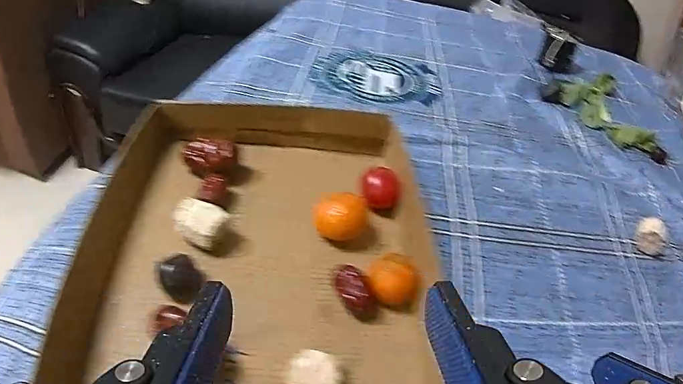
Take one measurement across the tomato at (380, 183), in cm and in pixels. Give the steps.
Physical size ≈ 3.1 cm
Edges: (380, 167), (380, 210)
Apparent size = 210 - 167 = 43 px
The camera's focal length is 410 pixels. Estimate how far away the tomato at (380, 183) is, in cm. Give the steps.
Distance = focal length × physical size / apparent size = 410 × 3.1 / 43 = 29.6 cm
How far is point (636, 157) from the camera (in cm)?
39.1
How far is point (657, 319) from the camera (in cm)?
23.2
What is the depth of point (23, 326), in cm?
19.3
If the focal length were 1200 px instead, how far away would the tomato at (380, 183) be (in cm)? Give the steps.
Distance = focal length × physical size / apparent size = 1200 × 3.1 / 43 = 86.5 cm
